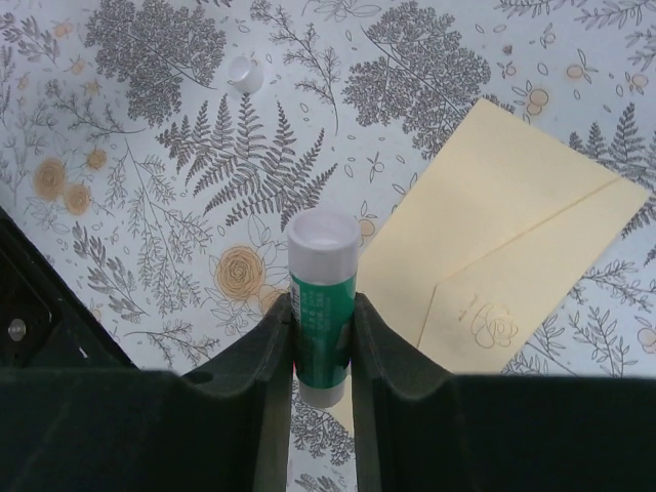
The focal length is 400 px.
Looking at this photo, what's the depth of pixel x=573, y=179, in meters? Around 0.233 meters.
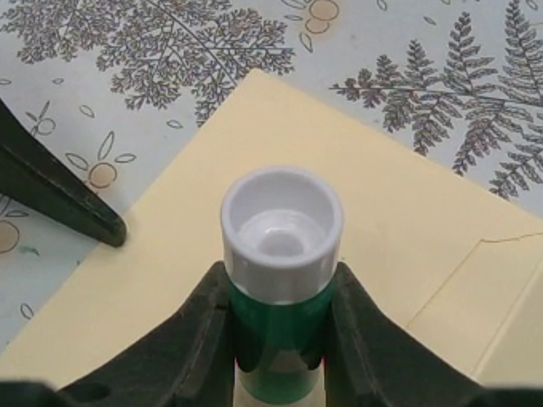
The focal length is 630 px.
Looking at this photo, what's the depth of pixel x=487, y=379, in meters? Around 0.157 meters.
